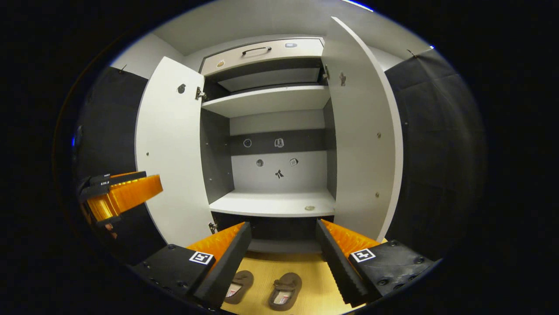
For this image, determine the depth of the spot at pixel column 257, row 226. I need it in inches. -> In camera coordinates, the spot at pixel column 257, row 226 has a depth of 24.1 inches.
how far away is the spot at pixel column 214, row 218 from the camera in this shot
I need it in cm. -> Measured from the camera, the spot at pixel column 214, row 218 is 47.8 centimeters away.
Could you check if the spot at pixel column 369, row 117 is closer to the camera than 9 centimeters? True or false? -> false
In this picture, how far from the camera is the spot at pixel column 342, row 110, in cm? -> From the lens, the spot at pixel column 342, row 110 is about 30.4 centimeters away.
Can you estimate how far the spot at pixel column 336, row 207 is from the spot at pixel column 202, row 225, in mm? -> Going straight from the spot at pixel column 202, row 225 to the spot at pixel column 336, row 207 covers 464 millimeters.
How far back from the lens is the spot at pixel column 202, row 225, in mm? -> The camera is separated from the spot at pixel column 202, row 225 by 395 millimeters.
